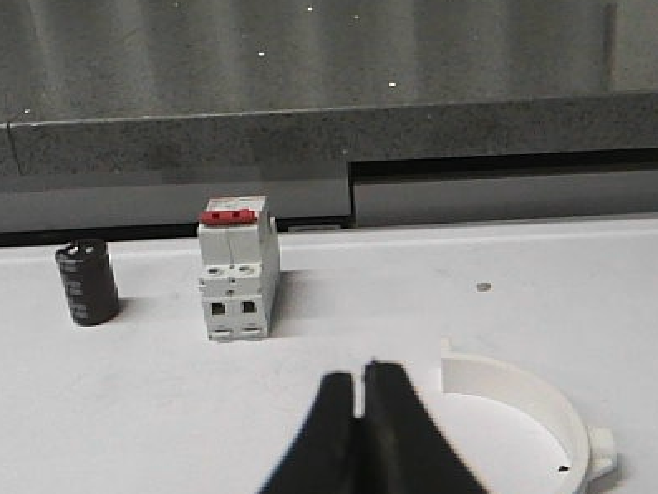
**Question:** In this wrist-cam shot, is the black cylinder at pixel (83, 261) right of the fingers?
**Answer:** no

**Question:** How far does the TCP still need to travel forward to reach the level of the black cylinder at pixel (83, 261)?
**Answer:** 34.6 centimetres

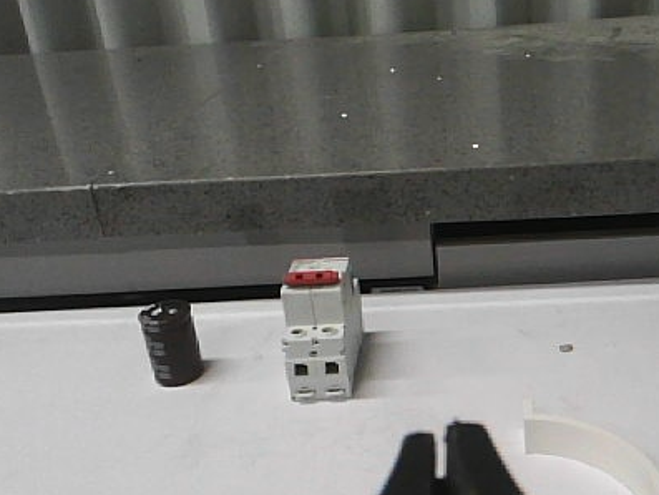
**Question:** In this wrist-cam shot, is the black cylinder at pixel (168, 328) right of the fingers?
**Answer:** no

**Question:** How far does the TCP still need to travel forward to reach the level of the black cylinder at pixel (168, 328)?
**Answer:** 34.7 centimetres

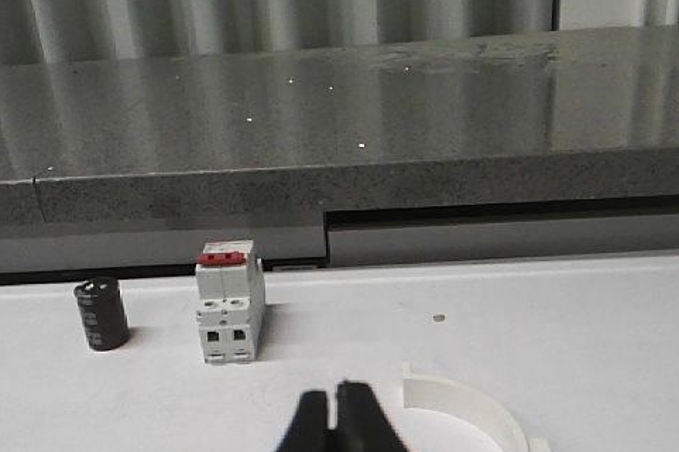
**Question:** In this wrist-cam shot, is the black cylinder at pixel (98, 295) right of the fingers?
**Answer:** no

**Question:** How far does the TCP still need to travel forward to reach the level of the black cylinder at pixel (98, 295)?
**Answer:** 34.6 centimetres

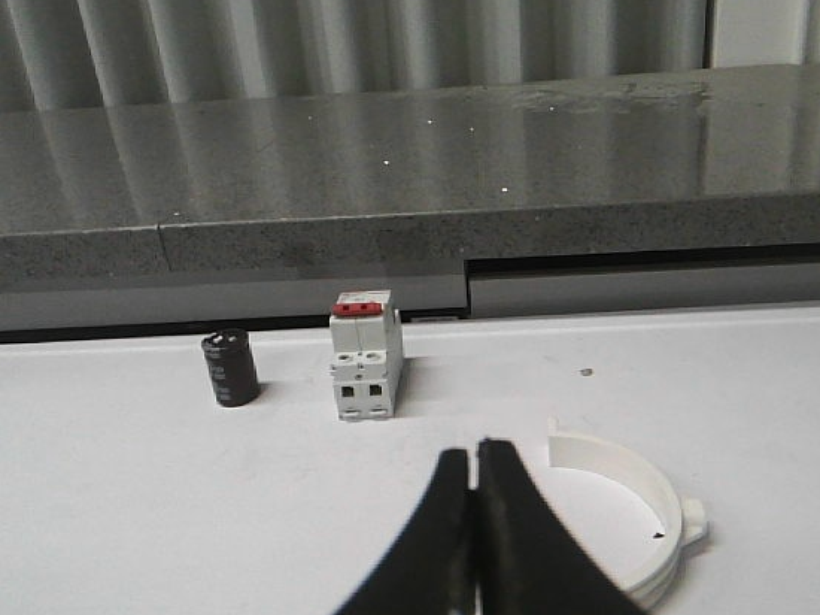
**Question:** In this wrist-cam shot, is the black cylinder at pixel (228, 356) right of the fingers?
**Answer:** no

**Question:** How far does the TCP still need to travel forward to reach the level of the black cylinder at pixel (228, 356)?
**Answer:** 34.6 centimetres

